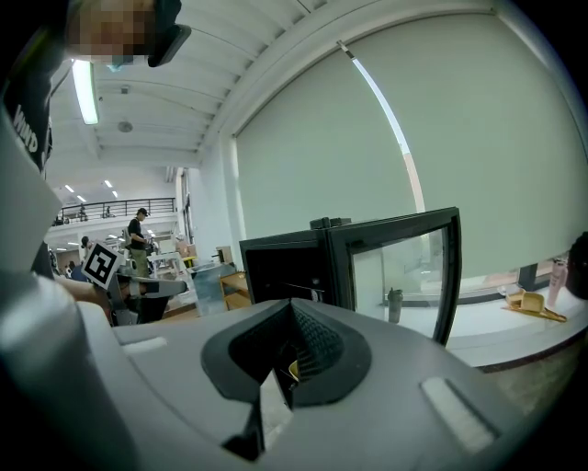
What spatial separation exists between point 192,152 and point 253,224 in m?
2.020

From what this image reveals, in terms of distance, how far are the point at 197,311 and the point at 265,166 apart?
2.172 metres

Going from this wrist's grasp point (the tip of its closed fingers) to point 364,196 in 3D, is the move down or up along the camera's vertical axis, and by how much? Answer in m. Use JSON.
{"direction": "up", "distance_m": 0.275}

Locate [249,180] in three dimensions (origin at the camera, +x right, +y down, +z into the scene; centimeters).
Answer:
(-51.6, -59.9, 156.4)

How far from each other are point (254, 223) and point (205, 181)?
1.343m

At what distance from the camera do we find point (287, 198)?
122.7 centimetres

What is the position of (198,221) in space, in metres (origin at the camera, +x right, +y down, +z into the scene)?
(-1.889, -0.198, 2.491)

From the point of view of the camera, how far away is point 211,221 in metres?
1.982

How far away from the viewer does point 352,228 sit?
0.571 ft

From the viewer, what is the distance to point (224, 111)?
52.00 inches

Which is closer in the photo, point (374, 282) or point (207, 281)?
point (374, 282)

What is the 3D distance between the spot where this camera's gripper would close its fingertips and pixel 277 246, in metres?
0.227

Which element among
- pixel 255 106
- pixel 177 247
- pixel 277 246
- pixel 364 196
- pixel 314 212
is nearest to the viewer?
pixel 277 246

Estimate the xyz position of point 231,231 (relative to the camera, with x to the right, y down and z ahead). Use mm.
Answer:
(-731, 4, 1595)

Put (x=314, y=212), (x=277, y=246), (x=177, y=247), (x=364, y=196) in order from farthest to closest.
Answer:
(x=177, y=247), (x=314, y=212), (x=364, y=196), (x=277, y=246)

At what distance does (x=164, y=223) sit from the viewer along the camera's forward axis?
482.1 cm

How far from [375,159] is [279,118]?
3.377ft

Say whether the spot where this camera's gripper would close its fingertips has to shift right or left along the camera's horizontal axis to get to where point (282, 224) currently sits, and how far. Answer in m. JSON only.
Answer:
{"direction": "left", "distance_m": 0.090}

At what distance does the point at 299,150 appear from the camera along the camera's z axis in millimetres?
1081

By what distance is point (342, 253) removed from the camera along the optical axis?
0.555 feet

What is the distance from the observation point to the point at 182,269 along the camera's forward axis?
2028 mm

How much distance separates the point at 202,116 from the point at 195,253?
3.057 m

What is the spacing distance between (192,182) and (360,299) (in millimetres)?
3600

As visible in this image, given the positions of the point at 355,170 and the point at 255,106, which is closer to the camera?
the point at 355,170

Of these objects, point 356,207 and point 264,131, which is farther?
point 264,131

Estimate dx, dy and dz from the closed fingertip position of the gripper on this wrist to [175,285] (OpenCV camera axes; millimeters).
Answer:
(-192, 40, 80)

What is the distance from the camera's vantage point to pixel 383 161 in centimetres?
71.0
